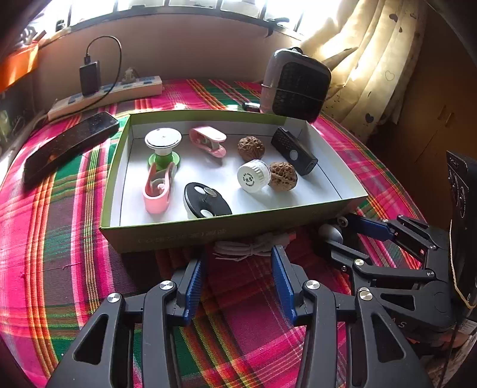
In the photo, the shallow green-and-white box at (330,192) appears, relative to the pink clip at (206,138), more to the right.
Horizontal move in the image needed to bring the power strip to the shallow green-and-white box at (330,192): right.
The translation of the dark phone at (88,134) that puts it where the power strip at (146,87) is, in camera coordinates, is 2 cm to the right, 13 cm up and 10 cm forward.
